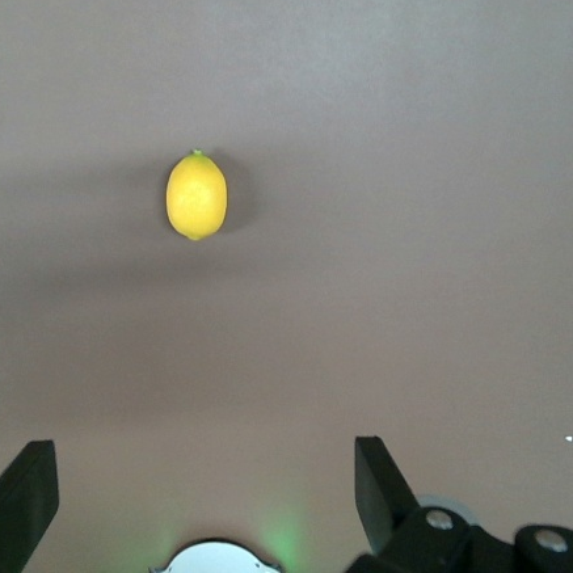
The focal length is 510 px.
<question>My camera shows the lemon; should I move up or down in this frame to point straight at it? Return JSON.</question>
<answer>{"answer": "up"}</answer>
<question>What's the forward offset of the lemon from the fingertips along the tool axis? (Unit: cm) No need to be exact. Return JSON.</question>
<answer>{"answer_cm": 35}</answer>
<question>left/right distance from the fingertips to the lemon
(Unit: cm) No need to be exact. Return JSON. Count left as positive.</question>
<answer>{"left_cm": 3}</answer>
